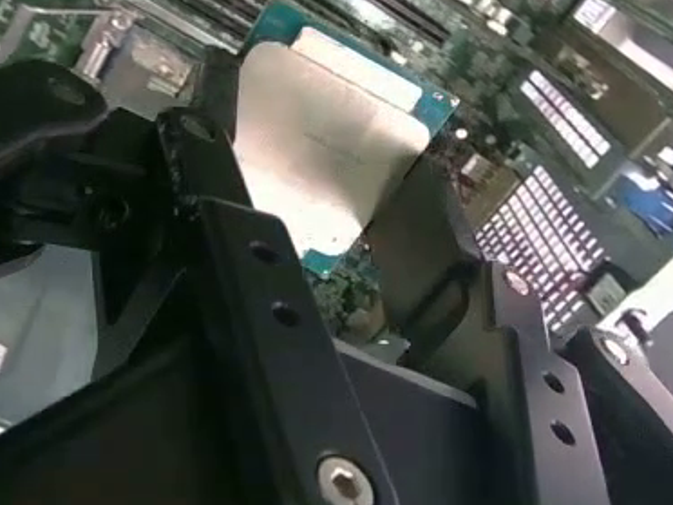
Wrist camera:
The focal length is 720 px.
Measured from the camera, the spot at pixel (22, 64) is 0.10 m away.
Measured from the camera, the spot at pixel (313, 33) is 0.14 m away.
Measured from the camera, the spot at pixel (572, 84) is 0.31 m away.
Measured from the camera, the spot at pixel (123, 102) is 0.34 m away.
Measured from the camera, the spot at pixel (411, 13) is 0.33 m away.
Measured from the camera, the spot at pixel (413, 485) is 0.08 m away.
